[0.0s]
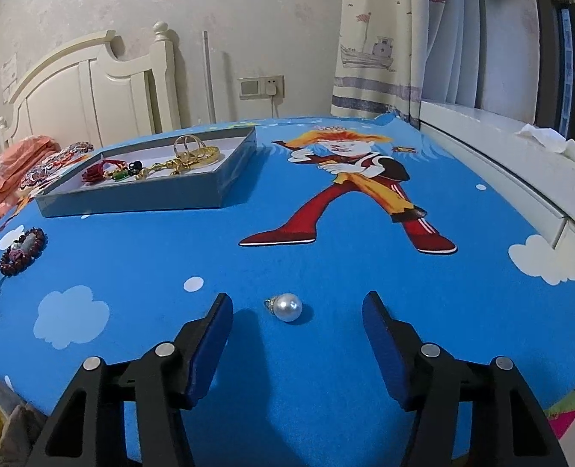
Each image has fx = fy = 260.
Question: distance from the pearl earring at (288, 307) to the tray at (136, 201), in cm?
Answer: The Euclidean distance from the pearl earring at (288, 307) to the tray at (136, 201) measures 18.7 cm.

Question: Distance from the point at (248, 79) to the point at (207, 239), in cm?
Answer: In the real scene, the point at (207, 239) and the point at (248, 79) are separated by 92.5 cm, point to point.

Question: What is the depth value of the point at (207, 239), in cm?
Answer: The z-distance from the camera to the point at (207, 239) is 18.4 cm.

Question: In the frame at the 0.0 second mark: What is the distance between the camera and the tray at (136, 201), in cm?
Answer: The distance from the camera to the tray at (136, 201) is 22.0 cm.

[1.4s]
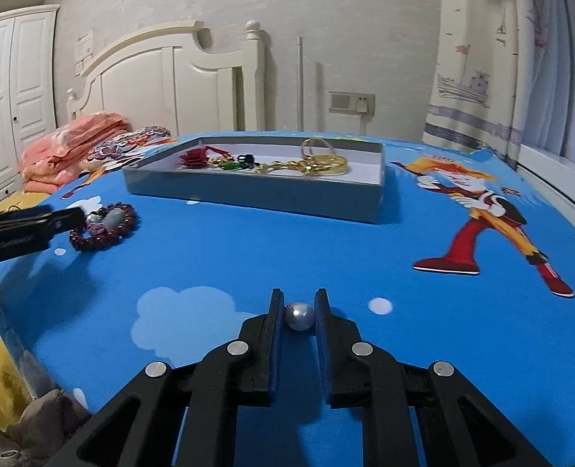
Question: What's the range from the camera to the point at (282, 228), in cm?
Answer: The image puts the point at (282, 228) at a depth of 20.3 cm.

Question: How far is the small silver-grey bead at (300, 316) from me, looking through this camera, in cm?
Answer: In this image, the depth of the small silver-grey bead at (300, 316) is roughly 11.5 cm.

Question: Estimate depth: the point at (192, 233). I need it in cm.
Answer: In this image, the depth of the point at (192, 233) is roughly 20.2 cm.

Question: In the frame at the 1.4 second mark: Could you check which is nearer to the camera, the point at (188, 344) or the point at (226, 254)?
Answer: Of the point at (188, 344) and the point at (226, 254), nearest the camera position is the point at (188, 344).

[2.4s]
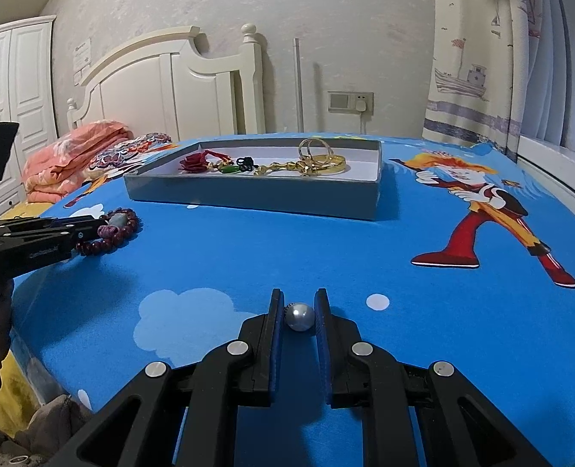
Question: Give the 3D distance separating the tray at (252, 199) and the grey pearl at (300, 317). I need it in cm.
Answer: A straight line from the tray at (252, 199) to the grey pearl at (300, 317) would be 13.9 cm long.

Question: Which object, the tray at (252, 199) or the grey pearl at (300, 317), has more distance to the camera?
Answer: Comparing the grey pearl at (300, 317) and the tray at (252, 199), the more distant object is the tray.

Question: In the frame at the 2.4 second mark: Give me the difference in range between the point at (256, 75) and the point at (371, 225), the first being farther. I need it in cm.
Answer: The front-to-back separation from the point at (371, 225) back to the point at (256, 75) is 69.6 cm.

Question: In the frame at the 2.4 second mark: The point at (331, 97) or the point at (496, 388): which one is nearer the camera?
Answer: Looking at the point at (331, 97) and the point at (496, 388), the camera sits closer to the point at (496, 388).

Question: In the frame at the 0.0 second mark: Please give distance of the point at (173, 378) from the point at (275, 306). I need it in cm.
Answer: A string stretched from the point at (173, 378) to the point at (275, 306) would measure 6.5 cm.

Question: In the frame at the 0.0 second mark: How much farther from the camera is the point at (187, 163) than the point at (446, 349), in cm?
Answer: The depth gap between the point at (446, 349) and the farther point at (187, 163) is 20.0 cm.

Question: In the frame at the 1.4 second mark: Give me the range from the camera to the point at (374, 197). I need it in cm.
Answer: From the lens, the point at (374, 197) is about 19.2 cm away.

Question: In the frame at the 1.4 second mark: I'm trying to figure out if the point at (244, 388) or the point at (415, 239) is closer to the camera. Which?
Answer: From the camera's viewpoint, the closer of the point at (244, 388) and the point at (415, 239) is the point at (244, 388).

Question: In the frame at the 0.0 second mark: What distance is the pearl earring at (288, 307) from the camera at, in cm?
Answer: Seen from the camera, the pearl earring at (288, 307) lies at a depth of 11.9 cm.

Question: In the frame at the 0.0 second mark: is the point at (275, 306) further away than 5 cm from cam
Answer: Yes

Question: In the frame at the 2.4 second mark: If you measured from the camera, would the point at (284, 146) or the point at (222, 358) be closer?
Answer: Measured from the camera, the closer of the point at (284, 146) and the point at (222, 358) is the point at (222, 358).

